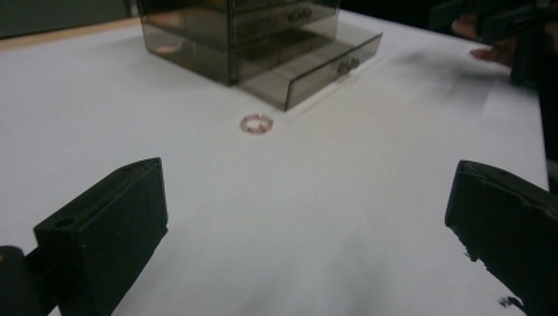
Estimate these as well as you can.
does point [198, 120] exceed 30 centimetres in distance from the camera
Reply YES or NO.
NO
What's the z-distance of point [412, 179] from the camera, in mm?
Roughly 209 millimetres
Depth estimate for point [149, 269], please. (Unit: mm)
Roughly 138 millimetres
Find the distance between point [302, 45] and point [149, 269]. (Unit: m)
Roughly 0.314 metres
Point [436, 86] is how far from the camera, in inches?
Roughly 13.6 inches
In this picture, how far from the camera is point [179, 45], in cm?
Roughly 29.9 centimetres
